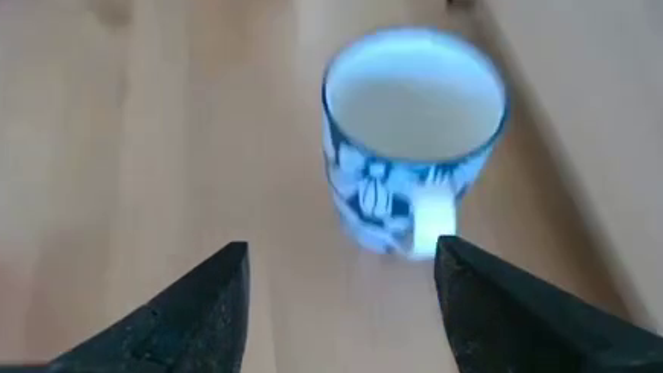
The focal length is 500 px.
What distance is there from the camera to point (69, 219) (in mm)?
307

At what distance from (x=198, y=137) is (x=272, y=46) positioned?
106mm

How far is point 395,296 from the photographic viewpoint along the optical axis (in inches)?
11.34

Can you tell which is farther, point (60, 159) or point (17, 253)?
point (60, 159)

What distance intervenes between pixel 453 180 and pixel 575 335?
16.0 cm

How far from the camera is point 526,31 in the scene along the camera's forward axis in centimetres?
35.0

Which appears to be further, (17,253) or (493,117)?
(17,253)

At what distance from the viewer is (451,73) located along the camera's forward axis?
256 mm

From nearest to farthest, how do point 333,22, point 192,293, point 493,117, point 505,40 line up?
point 192,293 → point 493,117 → point 505,40 → point 333,22

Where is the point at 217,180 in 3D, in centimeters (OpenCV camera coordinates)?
(-7.6, -0.4, 32.7)

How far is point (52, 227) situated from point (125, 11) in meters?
0.216

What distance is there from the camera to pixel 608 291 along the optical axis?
0.294 m

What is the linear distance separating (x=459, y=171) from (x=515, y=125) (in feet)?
0.531

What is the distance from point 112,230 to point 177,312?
260 mm

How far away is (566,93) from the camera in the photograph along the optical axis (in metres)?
0.318

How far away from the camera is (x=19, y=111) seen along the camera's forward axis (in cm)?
35.6

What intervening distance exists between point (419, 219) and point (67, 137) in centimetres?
25.8

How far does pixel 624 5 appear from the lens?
0.365 m

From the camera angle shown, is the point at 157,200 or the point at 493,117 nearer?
the point at 493,117

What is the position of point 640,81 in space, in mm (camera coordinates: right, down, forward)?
(191, -65, 324)

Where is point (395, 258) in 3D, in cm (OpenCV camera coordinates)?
(3.7, 4.3, 30.1)

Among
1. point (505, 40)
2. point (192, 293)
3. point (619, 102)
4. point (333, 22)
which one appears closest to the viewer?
point (192, 293)

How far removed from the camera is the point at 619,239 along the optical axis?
0.262 m
